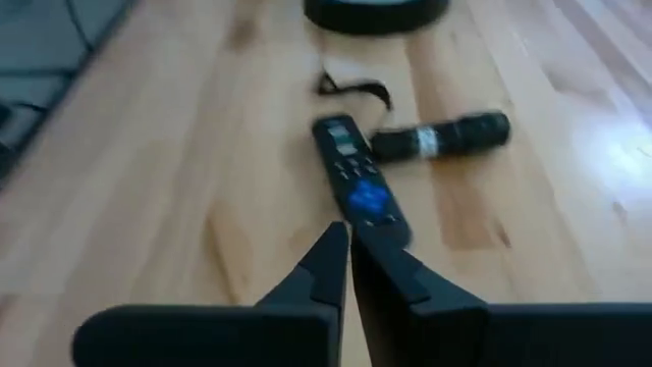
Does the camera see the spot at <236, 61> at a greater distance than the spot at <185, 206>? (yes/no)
Yes
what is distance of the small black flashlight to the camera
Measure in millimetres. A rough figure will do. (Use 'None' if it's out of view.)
~280mm
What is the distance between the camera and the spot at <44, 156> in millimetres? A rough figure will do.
~339mm
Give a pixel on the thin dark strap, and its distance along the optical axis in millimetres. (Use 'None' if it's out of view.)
<350, 87>, 365mm
